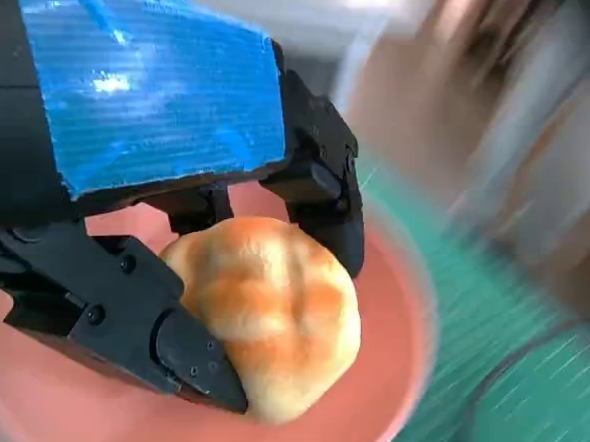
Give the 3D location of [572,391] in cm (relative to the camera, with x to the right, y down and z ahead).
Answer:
(18.5, 11.4, 26.4)

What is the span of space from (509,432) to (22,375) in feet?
0.85

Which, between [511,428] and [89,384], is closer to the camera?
[89,384]

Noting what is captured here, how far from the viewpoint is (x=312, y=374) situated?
0.394 feet

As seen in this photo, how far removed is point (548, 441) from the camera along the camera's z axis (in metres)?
0.24

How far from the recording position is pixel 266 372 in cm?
11.5

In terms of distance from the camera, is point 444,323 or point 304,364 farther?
point 444,323

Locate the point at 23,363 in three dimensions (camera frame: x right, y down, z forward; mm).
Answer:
(-102, 54, 144)

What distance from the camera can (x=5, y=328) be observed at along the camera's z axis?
14.4 cm

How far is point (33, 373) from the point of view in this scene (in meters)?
0.15

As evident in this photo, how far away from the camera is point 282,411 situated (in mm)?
118

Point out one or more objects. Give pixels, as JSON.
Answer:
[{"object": "bread", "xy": [266, 313]}]

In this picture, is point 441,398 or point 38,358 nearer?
point 38,358

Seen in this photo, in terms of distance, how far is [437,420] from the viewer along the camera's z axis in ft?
0.77

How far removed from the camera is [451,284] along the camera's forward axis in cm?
32.3

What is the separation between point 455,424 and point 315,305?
172 mm

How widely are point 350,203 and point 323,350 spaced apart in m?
0.05

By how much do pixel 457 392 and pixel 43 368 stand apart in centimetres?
23.2
